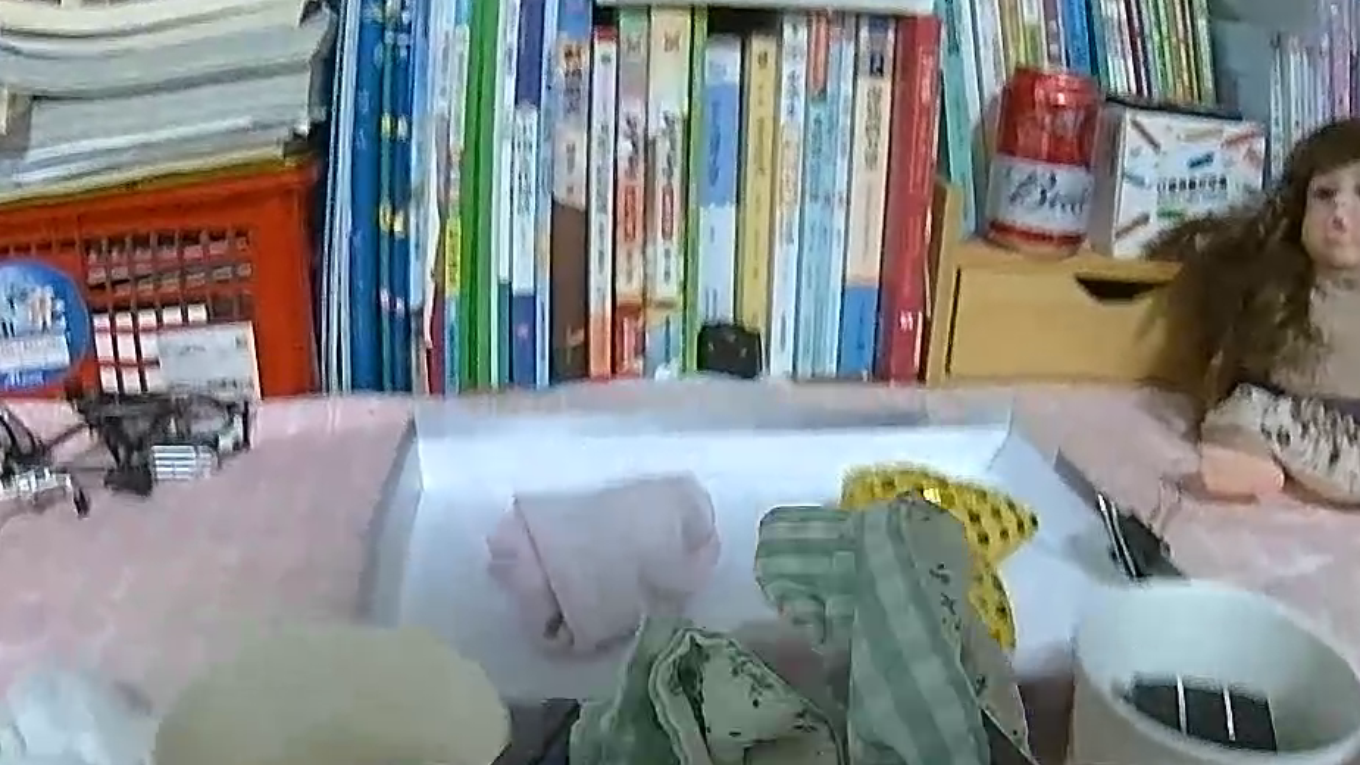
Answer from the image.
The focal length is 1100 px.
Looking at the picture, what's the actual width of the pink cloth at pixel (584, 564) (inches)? 3 in
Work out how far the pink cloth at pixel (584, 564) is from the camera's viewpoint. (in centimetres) 37 cm
